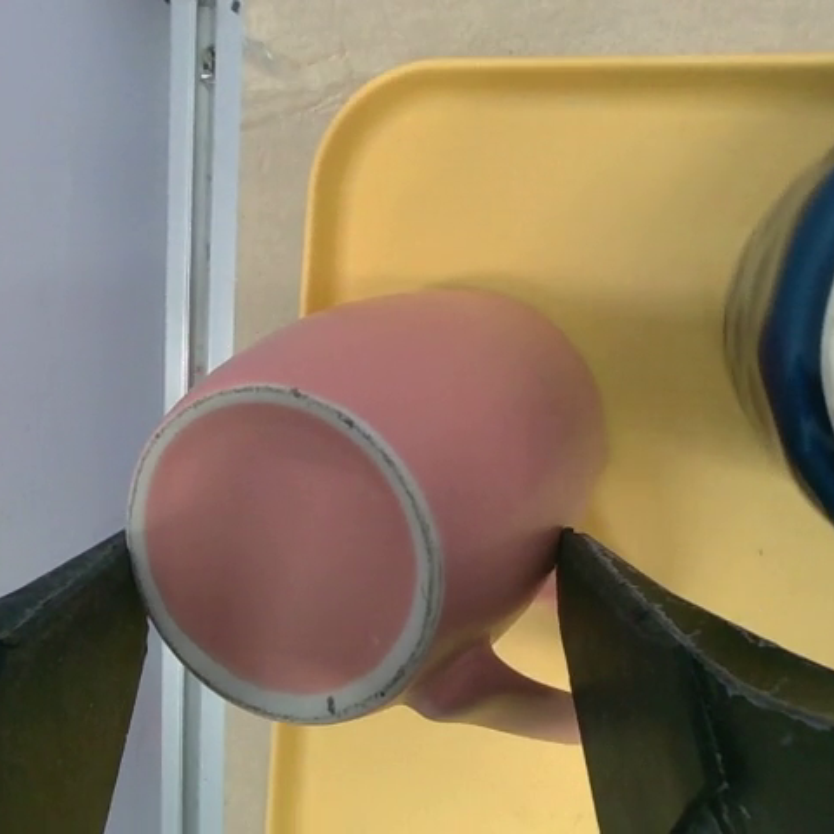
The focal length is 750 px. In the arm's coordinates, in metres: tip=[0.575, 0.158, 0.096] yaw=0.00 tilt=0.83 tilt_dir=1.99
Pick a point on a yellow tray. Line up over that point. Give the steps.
Yellow tray: at (560, 181)
Spot straight below the gripper: (355, 546)
Error right in the image ≈ 0.025 m
Error up in the image ≈ 0.082 m
Image right, in the arm's axes = (cos(yaw), sin(yaw)) = (cos(0.00), sin(0.00)) = (1.000, 0.000)
Image up, in the arm's axes = (-sin(yaw), cos(yaw)) = (0.000, 1.000)
Move = error right × image right + error up × image up = 0.025 × (1.000, 0.000) + 0.082 × (0.000, 1.000) = (0.025, 0.082) m
Target = tip + move = (0.575, 0.158) + (0.025, 0.082) = (0.600, 0.240) m
Length of the move = √(0.025² + 0.082²) = 0.086 m
Lined up already (within 0.02 m)? 0.086 ≥ 0.02, so no
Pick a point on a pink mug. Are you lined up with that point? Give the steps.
Pink mug: at (370, 464)
Spot straight below the gripper: (355, 546)
Error right in the image ≈ 0.019 m
Error up in the image ≈ 0.022 m
Image right, in the arm's axes = (cos(yaw), sin(yaw)) = (cos(0.00), sin(0.00)) = (1.000, 0.000)
Image up, in the arm's axes = (-sin(yaw), cos(yaw)) = (0.000, 1.000)
Move = error right × image right + error up × image up = 0.019 × (1.000, 0.000) + 0.022 × (0.000, 1.000) = (0.019, 0.022) m
Target = tip + move = (0.575, 0.158) + (0.019, 0.022) = (0.594, 0.180) m
Length of the move = √(0.019² + 0.022²) = 0.029 m
Lined up (within 0.02 m)? 0.029 ≥ 0.02, so no
